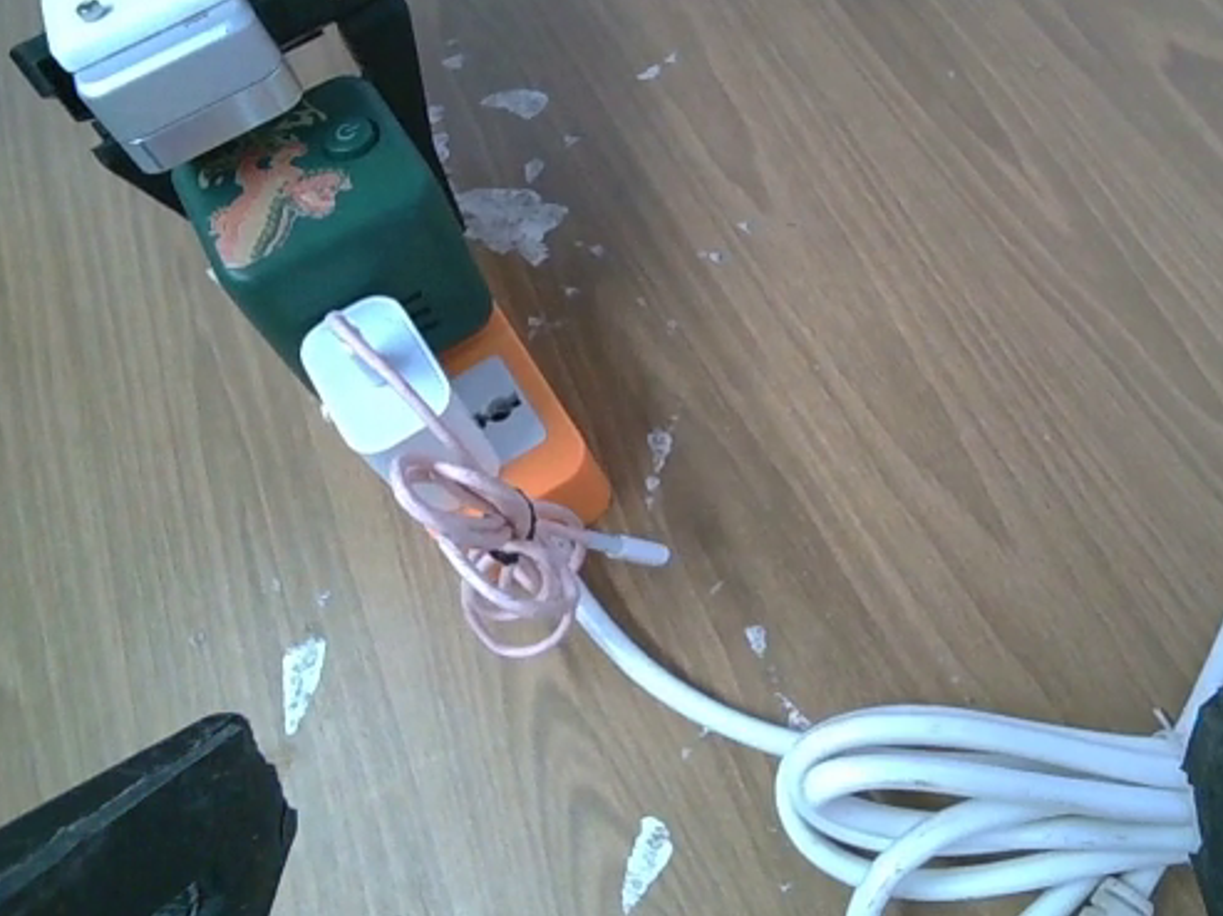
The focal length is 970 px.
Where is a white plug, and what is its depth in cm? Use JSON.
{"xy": [172, 58], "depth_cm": 20.6}
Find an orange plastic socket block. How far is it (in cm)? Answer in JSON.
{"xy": [559, 472], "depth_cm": 25.8}
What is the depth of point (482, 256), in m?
0.340
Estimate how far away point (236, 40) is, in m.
0.210
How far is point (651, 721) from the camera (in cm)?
26.1
